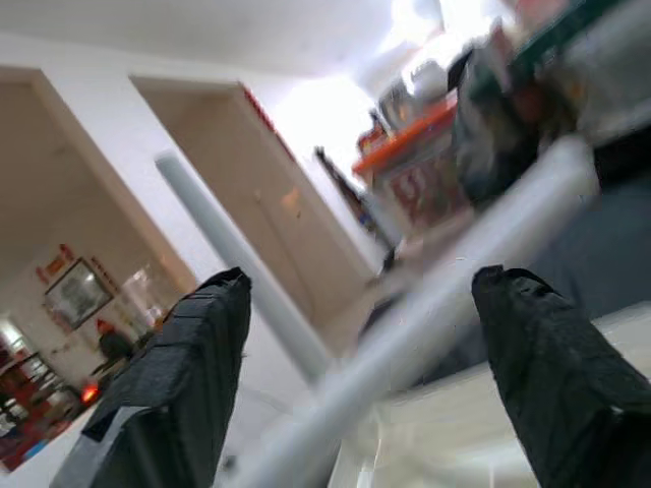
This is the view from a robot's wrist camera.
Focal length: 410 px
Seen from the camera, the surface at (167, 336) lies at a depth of 7.1 cm.
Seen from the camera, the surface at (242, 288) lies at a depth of 9.8 cm.
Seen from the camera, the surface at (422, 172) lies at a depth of 105.3 cm.
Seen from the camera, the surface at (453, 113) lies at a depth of 91.2 cm.
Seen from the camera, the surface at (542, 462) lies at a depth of 7.3 cm.
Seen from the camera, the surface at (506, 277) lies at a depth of 9.1 cm.
